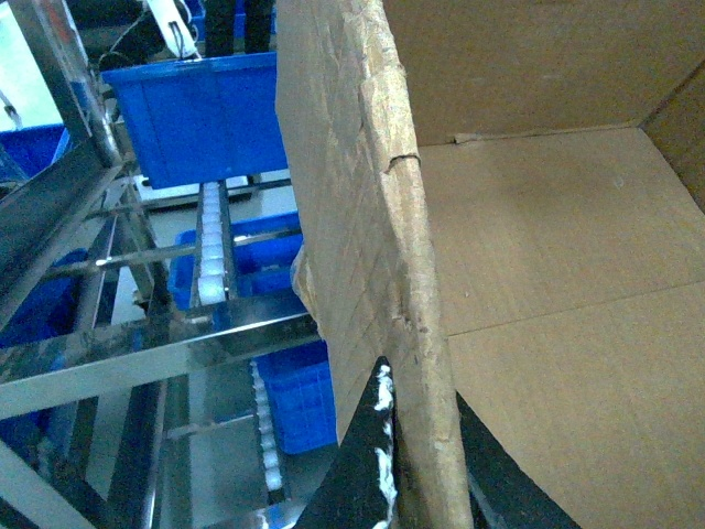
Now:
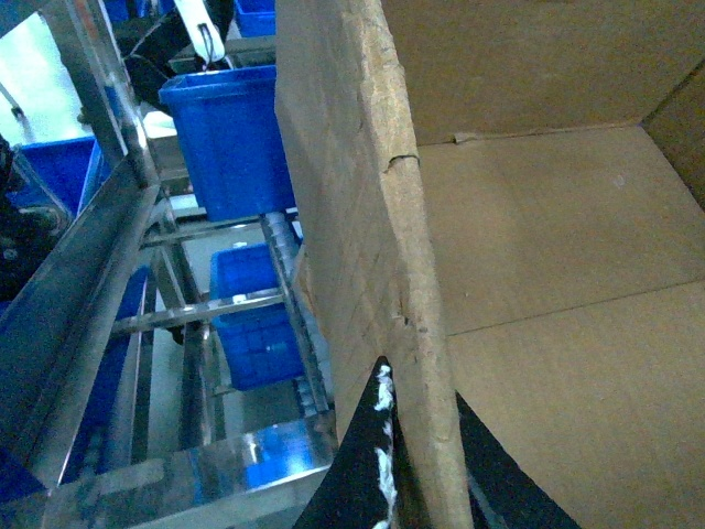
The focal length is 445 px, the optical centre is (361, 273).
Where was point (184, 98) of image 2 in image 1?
[125, 79]
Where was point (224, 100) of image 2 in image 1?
[160, 83]
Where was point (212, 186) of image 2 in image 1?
[153, 161]
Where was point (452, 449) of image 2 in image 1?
on the gripper
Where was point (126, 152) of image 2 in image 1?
[90, 135]
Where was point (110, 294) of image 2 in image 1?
[55, 249]
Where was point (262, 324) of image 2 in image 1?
hidden
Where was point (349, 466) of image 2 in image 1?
on the gripper
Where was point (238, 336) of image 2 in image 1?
hidden
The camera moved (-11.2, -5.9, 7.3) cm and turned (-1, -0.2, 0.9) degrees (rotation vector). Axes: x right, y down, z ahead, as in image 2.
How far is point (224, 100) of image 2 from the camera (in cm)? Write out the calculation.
Same point in image 1: (160, 83)
Lens distortion: small
Corrected for the turn = (160, 83) rotated by (1, 0.2, -0.9) degrees = (157, 77)
Parallax in x = 157 − 224 = -67 px
Pixels from centre = 157 − 361 = -204 px
Depth = (focal length × move right − pixels from centre × move ahead) / parallax = (445 × (-11.2) − (-204) × 7.3) / (-67) = (-4984 − (-1489.2)) / (-67) = -3494.8 / (-67) = 52.2 cm
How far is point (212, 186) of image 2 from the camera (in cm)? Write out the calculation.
Same point in image 1: (153, 161)
Lens distortion: small
Corrected for the turn = (153, 161) rotated by (1, 0.2, -0.9) degrees = (152, 156)
Parallax in x = 152 − 212 = -60 px
Pixels from centre = 152 − 361 = -209 px
Depth = (focal length × move right − pixels from centre × move ahead) / parallax = (445 × (-11.2) − (-209) × 7.3) / (-60) = (-4984 − (-1525.7)) / (-60) = -3458.3 / (-60) = 57.6 cm
